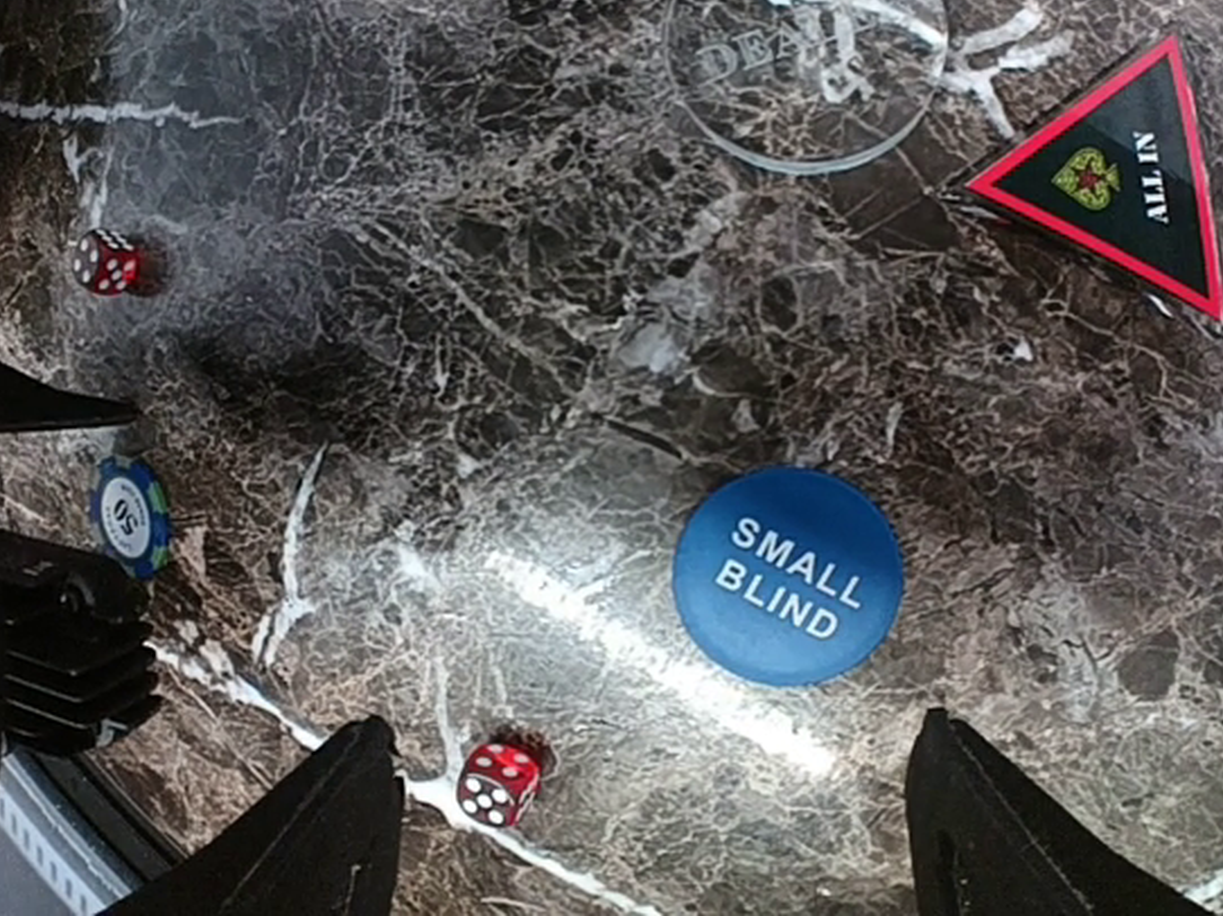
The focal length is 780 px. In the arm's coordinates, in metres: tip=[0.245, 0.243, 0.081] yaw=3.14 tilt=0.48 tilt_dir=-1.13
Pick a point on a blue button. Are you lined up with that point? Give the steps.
Blue button: at (790, 565)
Spot straight below the gripper: (724, 614)
Offset right in the picture ~ 0.014 m
Offset up in the picture ~ 0.011 m
Picture right, in the arm's axes = (cos(yaw), sin(yaw)) = (cos(3.14), sin(3.14)) = (-1.000, 0.002)
Picture up, in the arm's axes = (-sin(yaw), cos(yaw)) = (-0.002, -1.000)
Move = offset right * picture right + offset up * picture up = 0.014 * (-1.000, 0.002) + 0.011 * (-0.002, -1.000) = (-0.014, -0.011) m
Target = tip + move = (0.245, 0.243) + (-0.014, -0.011) = (0.231, 0.232) m
Distance to move = sqrt((-0.014)**2 + (-0.011)**2) = 0.018 m
Lined up (within 0.02 m)? 0.018 < 0.02, so yes
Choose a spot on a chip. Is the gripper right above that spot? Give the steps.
Chip: at (127, 504)
Spot straight below the gripper: (724, 614)
Offset right in the picture ~ -0.184 m
Offset up in the picture ~ 0.012 m
Picture right, in the arm's axes = (cos(yaw), sin(yaw)) = (cos(3.14), sin(3.14)) = (-1.000, 0.002)
Picture up, in the arm's axes = (-sin(yaw), cos(yaw)) = (-0.002, -1.000)
Move = offset right * picture right + offset up * picture up = -0.184 * (-1.000, 0.002) + 0.012 * (-0.002, -1.000) = (0.184, -0.012) m
Target = tip + move = (0.245, 0.243) + (0.184, -0.012) = (0.429, 0.231) m
Distance to move = sqrt(0.184**2 + (-0.012)**2) = 0.184 m
Lined up (within 0.02 m)? 0.184 >= 0.02, so no
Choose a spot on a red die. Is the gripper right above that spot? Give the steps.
Red die: at (109, 262)
Spot straight below the gripper: (724, 614)
Offset right in the picture ~ -0.177 m
Offset up in the picture ~ 0.086 m
Picture right, in the arm's axes = (cos(yaw), sin(yaw)) = (cos(3.14), sin(3.14)) = (-1.000, 0.002)
Picture up, in the arm's axes = (-sin(yaw), cos(yaw)) = (-0.002, -1.000)
Move = offset right * picture right + offset up * picture up = -0.177 * (-1.000, 0.002) + 0.086 * (-0.002, -1.000) = (0.177, -0.086) m
Target = tip + move = (0.245, 0.243) + (0.177, -0.086) = (0.422, 0.157) m
Distance to move = sqrt(0.177**2 + (-0.086)**2) = 0.197 m
Lined up (within 0.02 m)? 0.197 >= 0.02, so no
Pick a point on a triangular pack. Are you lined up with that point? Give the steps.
Triangular pack: at (1111, 177)
Spot straight below the gripper: (724, 614)
Offset right in the picture ~ 0.081 m
Offset up in the picture ~ 0.089 m
Picture right, in the arm's axes = (cos(yaw), sin(yaw)) = (cos(3.14), sin(3.14)) = (-1.000, 0.002)
Picture up, in the arm's axes = (-sin(yaw), cos(yaw)) = (-0.002, -1.000)
Move = offset right * picture right + offset up * picture up = 0.081 * (-1.000, 0.002) + 0.089 * (-0.002, -1.000) = (-0.081, -0.089) m
Target = tip + move = (0.245, 0.243) + (-0.081, -0.089) = (0.164, 0.154) m
Distance to move = sqrt((-0.081)**2 + (-0.089)**2) = 0.120 m
Lined up (within 0.02 m)? 0.120 >= 0.02, so no
